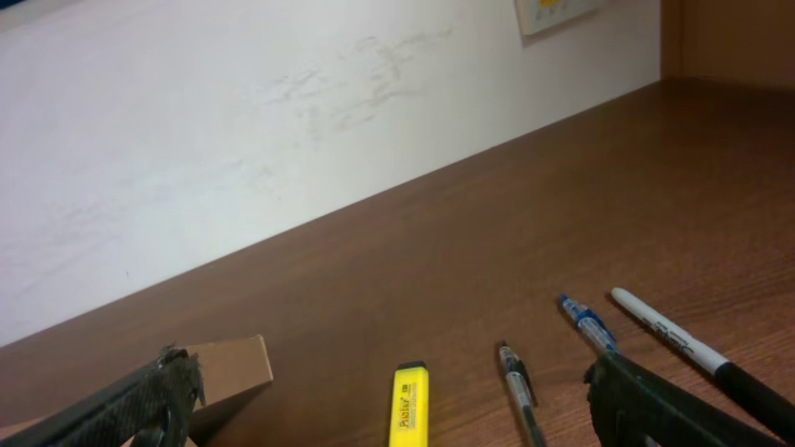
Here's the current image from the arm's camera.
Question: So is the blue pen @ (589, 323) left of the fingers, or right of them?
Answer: Right.

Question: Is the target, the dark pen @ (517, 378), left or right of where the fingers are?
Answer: Right.

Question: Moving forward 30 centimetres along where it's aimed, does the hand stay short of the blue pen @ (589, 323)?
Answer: No.

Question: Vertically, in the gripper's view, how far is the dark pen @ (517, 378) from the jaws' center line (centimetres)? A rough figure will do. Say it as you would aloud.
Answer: Fourteen centimetres down.

